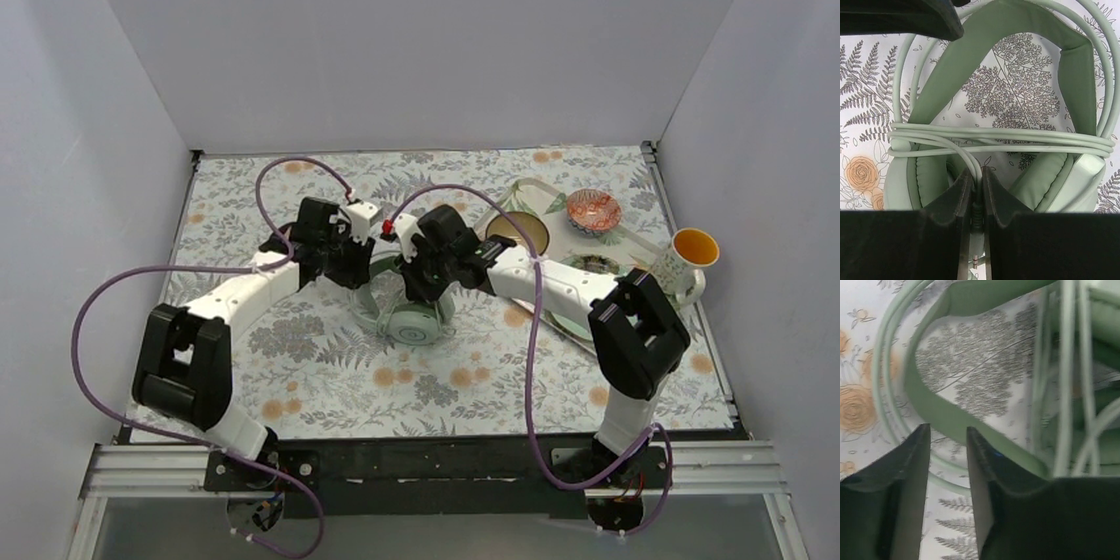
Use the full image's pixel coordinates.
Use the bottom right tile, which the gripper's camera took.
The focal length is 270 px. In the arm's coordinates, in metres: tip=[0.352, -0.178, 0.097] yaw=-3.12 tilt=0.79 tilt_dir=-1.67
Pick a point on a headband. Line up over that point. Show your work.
Headband: at (996, 291)
Spot straight below the gripper: (938, 412)
Error right in the image ≈ 0.039 m
Error up in the image ≈ 0.089 m
Image right, in the arm's axes = (cos(yaw), sin(yaw)) = (cos(-3.12), sin(-3.12)) = (-1.000, -0.022)
Image up, in the arm's axes = (-sin(yaw), cos(yaw)) = (0.022, -1.000)
Move = error right × image right + error up × image up = 0.039 × (-1.000, -0.022) + 0.089 × (0.022, -1.000) = (-0.037, -0.090) m
Goal = tip + move = (0.352, -0.178) + (-0.037, -0.090) = (0.315, -0.268) m
Length of the move = √((-0.037)² + (-0.090)²) = 0.097 m
Already lined up (within 0.02 m)? 0.097 ≥ 0.02, so no
